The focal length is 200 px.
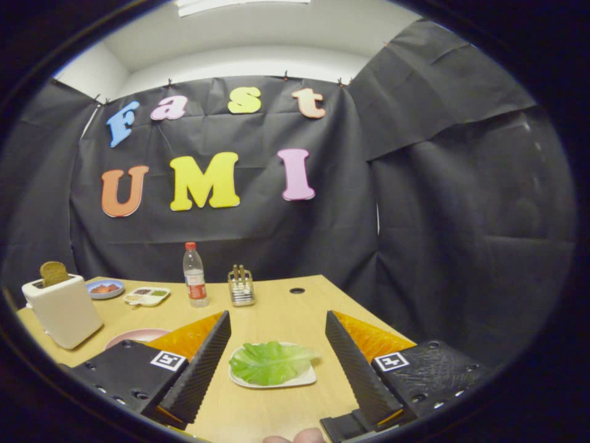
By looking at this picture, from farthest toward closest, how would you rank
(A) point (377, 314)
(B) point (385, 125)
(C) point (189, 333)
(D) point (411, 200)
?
(A) point (377, 314) > (B) point (385, 125) > (D) point (411, 200) > (C) point (189, 333)

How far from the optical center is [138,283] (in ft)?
2.149

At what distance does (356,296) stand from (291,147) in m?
1.033

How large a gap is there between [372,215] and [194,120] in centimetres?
119.7

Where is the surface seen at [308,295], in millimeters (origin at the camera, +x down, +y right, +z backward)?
(266, 45, -581)

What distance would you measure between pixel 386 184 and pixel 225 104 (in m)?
1.066

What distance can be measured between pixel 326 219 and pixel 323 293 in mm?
545

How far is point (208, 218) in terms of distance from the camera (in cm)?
90.5

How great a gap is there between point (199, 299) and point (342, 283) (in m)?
0.777

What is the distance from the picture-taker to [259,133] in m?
0.995

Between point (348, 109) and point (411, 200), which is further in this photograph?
point (348, 109)

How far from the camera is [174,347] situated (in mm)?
71

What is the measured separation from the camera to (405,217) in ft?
2.762

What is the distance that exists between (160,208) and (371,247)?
3.806 feet

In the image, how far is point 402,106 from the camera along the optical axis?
0.696 meters

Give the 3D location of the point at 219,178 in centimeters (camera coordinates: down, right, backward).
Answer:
(-25.3, -37.9, -93.1)

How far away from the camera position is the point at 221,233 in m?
0.917

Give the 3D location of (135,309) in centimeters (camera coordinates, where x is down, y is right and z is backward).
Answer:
(32.6, -51.4, -41.5)

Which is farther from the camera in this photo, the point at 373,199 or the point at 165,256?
the point at 373,199

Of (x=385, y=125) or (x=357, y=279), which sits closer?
(x=385, y=125)

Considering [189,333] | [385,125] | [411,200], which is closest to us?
[189,333]

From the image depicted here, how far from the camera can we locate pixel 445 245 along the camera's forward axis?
60.7cm

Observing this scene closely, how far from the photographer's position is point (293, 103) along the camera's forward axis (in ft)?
3.399
